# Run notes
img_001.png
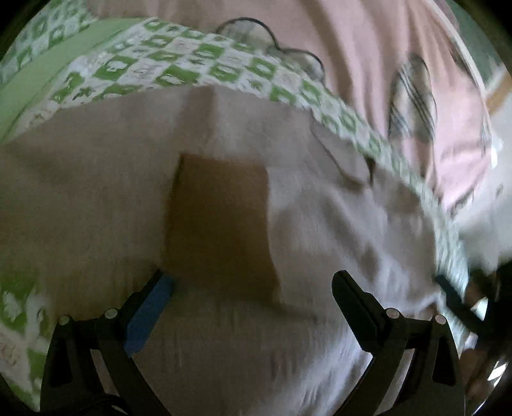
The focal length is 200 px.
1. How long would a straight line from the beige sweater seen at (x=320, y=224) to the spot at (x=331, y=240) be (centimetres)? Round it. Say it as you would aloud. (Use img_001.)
two centimetres
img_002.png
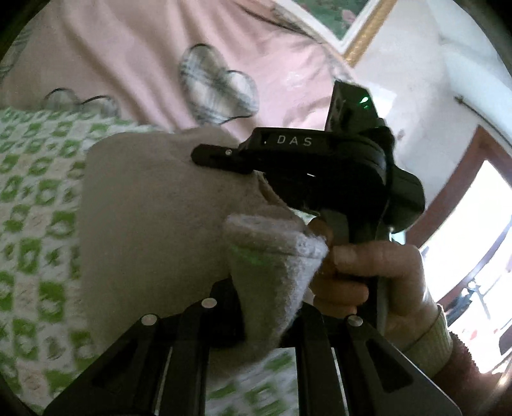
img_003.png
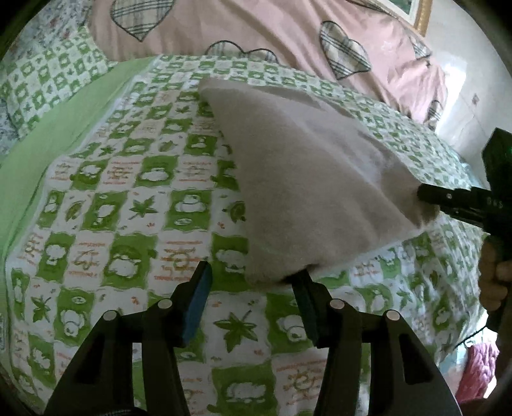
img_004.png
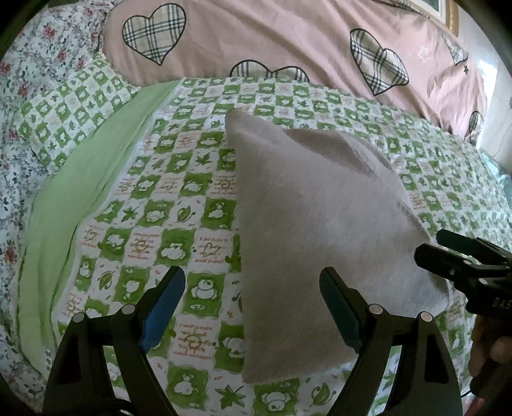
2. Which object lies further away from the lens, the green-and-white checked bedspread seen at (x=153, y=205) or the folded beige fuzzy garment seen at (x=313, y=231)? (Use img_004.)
the green-and-white checked bedspread
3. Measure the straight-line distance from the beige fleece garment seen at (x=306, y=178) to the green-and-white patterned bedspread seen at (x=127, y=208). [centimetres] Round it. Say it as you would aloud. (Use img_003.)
fifteen centimetres
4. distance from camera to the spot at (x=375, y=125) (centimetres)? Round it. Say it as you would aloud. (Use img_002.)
eleven centimetres
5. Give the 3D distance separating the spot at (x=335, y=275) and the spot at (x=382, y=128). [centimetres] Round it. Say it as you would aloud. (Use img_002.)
ten centimetres
